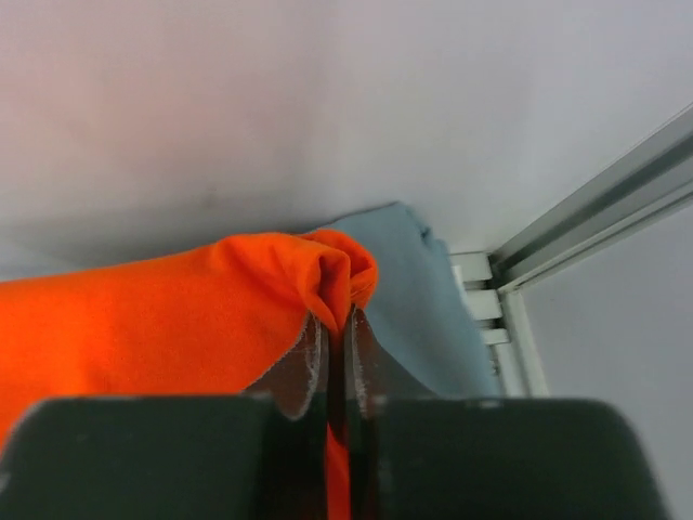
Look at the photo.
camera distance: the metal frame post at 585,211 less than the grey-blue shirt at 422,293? No
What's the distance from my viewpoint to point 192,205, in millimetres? 196 mm from the camera.
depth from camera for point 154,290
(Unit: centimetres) 16.4 cm, roughly.
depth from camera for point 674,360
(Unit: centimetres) The depth is 21.9 cm.
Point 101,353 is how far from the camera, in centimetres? Roughly 15.3 cm from the viewpoint.
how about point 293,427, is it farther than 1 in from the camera Yes
